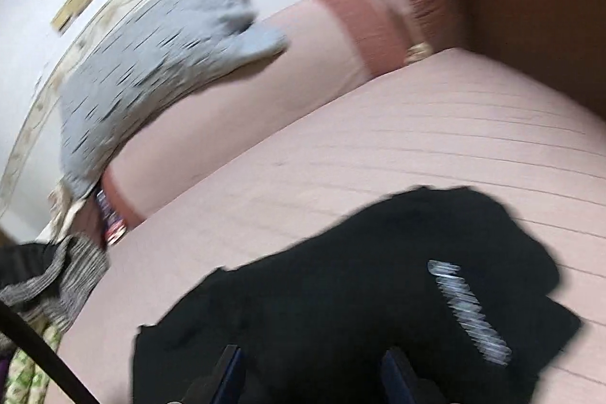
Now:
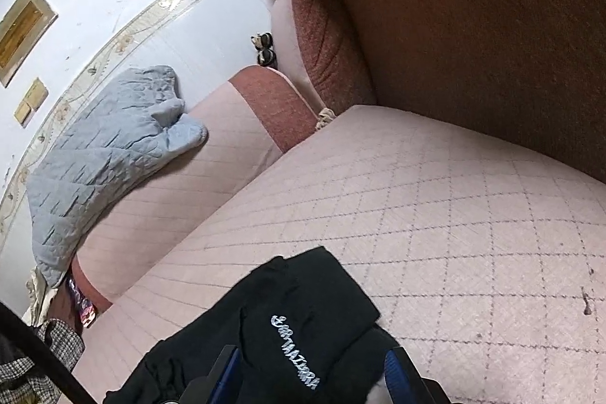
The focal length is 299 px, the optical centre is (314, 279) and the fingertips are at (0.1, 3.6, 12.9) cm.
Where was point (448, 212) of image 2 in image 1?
[586, 186]
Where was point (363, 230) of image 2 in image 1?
[504, 179]
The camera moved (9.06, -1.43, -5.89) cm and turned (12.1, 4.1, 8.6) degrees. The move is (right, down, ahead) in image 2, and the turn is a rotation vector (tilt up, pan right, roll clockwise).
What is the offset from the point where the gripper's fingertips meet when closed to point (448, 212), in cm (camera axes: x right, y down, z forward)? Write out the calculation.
Same point in image 1: (586, 186)
Lens distortion: too large to triangulate
Depth ≈ 29.8 cm
Right of the camera ≈ 14.8 cm
Down from the camera ≈ -7.3 cm
From the fingertips = (right, down, depth) - fingertips = (14.8, -7.3, 29.8) - (0.1, 3.6, 12.9) = (14.7, -10.9, 16.9) cm
Between the fingers? no
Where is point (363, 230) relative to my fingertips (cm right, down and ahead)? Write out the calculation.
Same point in image 1: (504, 179)
Lens distortion: too large to triangulate
Depth ≈ 35.1 cm
Right of the camera ≈ 5.9 cm
Down from the camera ≈ -5.9 cm
From the fingertips = (right, down, depth) - fingertips = (5.9, -5.9, 35.1) - (0.1, 3.6, 12.9) = (5.8, -9.5, 22.2) cm
Between the fingers? no
